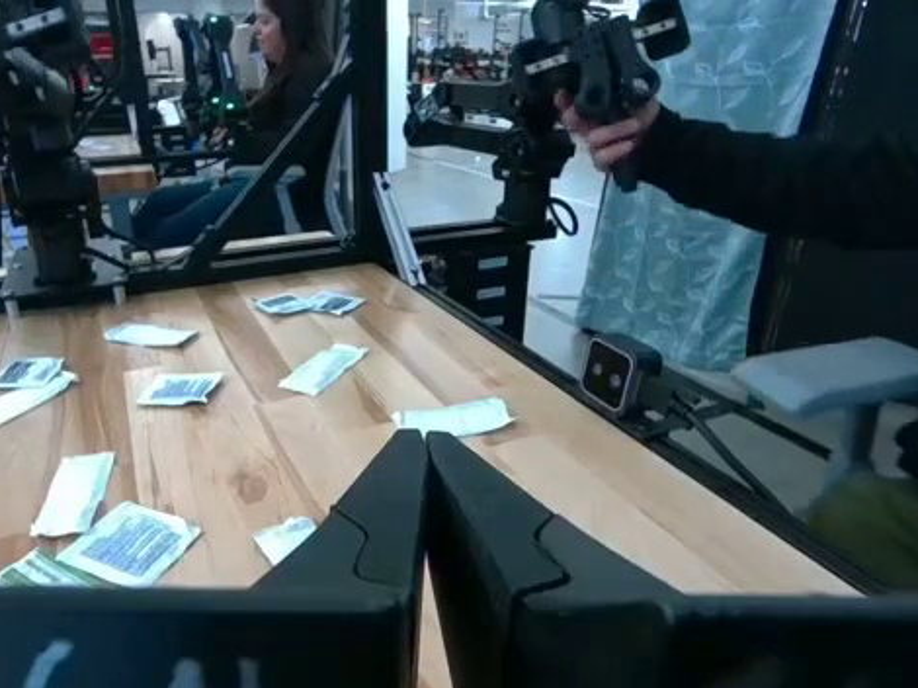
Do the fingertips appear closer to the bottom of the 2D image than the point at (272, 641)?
No.
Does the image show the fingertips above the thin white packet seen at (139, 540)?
Yes.
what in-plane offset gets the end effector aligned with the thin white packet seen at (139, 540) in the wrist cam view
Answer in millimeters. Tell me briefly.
Slide 141 mm left and 159 mm down.
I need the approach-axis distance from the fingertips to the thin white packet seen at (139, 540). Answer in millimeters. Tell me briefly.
Around 196 mm forward.
